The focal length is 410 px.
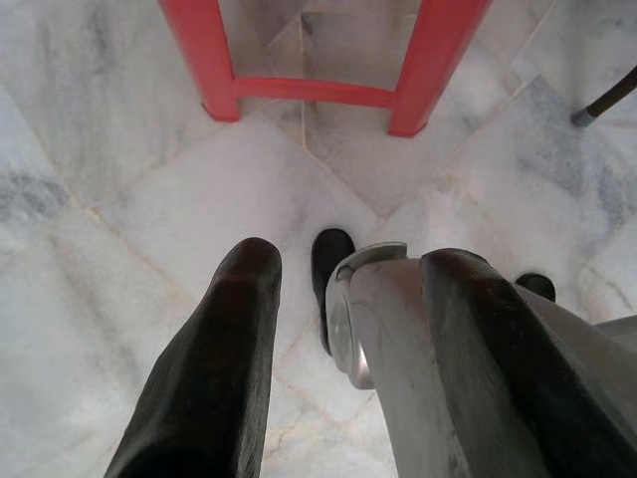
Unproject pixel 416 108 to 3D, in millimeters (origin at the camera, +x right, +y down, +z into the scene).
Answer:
(119, -165, 505)

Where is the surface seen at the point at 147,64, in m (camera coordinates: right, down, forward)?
(-0.266, -0.271, 0.618)

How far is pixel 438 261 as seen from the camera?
0.10 metres

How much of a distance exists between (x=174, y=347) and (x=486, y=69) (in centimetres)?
69.5

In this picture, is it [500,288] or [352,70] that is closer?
[500,288]

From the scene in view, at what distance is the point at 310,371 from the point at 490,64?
0.56 metres

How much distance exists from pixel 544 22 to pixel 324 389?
2.215 ft

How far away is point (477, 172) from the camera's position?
0.64 metres

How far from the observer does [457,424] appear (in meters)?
0.08

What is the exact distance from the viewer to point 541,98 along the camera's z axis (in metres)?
0.64

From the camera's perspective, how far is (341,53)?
62.5 cm

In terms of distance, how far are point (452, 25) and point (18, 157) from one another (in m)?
0.65

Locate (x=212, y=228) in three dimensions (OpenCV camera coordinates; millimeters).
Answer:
(-167, -18, 626)

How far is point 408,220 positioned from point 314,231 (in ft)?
0.49

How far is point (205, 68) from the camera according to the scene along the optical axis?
0.44 metres

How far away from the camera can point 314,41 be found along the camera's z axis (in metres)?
0.62

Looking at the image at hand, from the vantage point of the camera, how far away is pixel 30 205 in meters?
0.62

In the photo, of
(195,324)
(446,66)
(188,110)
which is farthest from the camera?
(188,110)

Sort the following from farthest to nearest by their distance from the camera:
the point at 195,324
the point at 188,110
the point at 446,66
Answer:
the point at 188,110 → the point at 446,66 → the point at 195,324

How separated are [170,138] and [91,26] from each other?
21.2 centimetres

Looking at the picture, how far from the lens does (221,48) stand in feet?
1.34

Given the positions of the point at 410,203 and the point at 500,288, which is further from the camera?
the point at 410,203

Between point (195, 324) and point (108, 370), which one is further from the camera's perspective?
point (108, 370)
